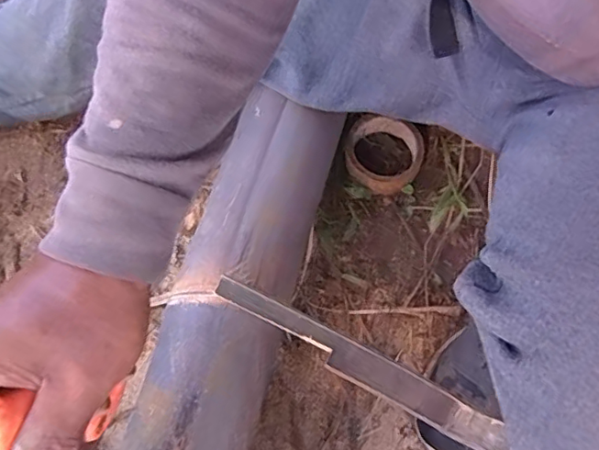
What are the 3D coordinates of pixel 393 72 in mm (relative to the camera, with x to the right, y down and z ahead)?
(78, -127, 466)

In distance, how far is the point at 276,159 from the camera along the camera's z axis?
0.490 meters

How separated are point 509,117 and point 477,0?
9.9 cm

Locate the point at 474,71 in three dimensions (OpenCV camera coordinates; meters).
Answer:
(0.134, -0.117, 0.425)

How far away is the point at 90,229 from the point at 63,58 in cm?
34.6

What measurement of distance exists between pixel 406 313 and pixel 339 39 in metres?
0.271

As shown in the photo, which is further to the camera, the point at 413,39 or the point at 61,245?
the point at 413,39

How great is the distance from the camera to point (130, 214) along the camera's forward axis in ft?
0.869

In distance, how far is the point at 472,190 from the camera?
0.597m

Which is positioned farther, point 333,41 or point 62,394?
point 333,41

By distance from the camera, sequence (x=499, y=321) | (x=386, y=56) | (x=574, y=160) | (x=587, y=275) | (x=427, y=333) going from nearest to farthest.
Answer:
(x=587, y=275) → (x=499, y=321) → (x=574, y=160) → (x=386, y=56) → (x=427, y=333)

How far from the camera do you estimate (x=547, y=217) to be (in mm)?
198

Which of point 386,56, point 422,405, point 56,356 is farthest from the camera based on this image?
point 386,56

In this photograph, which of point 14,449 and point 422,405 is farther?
point 422,405

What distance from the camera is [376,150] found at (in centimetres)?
62.2

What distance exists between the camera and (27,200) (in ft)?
2.072

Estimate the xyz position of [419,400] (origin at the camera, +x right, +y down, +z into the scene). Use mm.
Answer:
(89, 130, 413)

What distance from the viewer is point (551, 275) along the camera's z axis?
0.169 metres

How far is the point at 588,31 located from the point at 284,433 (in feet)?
1.415

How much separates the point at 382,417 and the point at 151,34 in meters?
0.405

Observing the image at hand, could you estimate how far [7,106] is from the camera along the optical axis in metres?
0.589

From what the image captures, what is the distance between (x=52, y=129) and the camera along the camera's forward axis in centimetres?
65.2

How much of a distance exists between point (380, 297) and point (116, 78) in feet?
1.216
